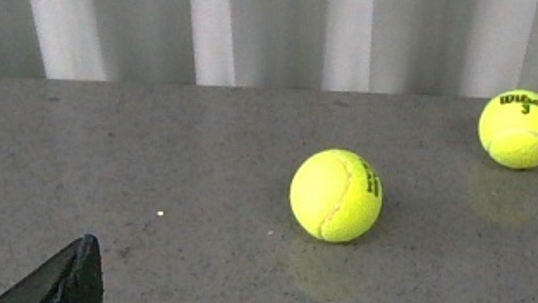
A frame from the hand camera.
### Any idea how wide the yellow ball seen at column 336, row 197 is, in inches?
2.6

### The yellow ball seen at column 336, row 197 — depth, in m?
0.480

